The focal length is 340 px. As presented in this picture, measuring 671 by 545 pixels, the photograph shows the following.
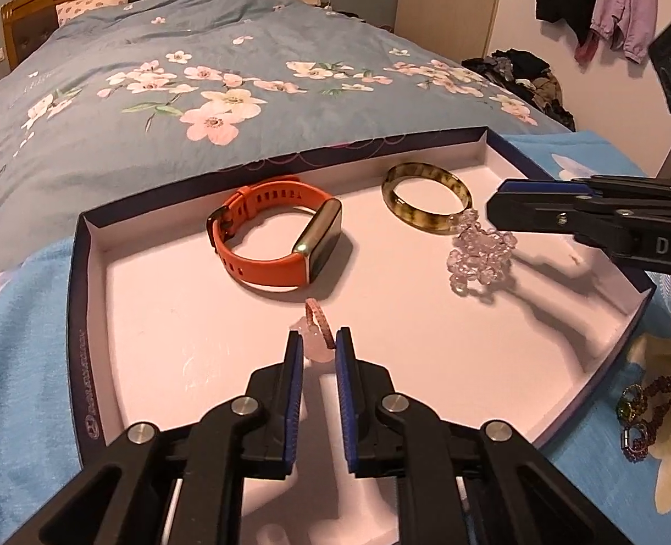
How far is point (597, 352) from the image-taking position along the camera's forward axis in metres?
0.151

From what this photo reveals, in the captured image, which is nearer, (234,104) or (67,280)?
(67,280)

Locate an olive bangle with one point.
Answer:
(426, 204)

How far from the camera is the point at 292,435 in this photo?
76 mm

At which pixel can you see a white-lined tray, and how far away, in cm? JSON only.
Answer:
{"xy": [160, 338], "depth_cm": 13.7}

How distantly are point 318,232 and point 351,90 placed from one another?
0.480 metres

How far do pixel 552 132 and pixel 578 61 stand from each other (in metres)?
1.081

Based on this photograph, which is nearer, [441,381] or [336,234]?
[441,381]

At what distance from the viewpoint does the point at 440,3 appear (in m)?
1.584

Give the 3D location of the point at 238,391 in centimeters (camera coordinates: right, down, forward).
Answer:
(-3.9, 4.9, 12.8)

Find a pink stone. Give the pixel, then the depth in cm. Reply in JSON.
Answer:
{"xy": [317, 333], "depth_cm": 13.0}

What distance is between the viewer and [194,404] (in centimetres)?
12.1

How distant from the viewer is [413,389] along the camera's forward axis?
135mm

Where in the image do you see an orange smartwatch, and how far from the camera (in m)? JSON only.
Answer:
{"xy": [275, 239], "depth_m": 0.180}

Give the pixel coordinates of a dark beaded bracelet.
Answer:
(643, 415)

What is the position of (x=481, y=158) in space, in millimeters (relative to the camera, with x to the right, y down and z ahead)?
(124, -94, 255)

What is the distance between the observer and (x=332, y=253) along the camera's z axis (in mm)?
178

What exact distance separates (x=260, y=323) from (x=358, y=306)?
1.80 inches

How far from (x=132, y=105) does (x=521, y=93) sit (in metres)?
1.526

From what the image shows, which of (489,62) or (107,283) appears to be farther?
(489,62)

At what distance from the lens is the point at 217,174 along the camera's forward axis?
169 mm

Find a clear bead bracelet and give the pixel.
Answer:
(478,261)

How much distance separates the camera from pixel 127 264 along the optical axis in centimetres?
15.9
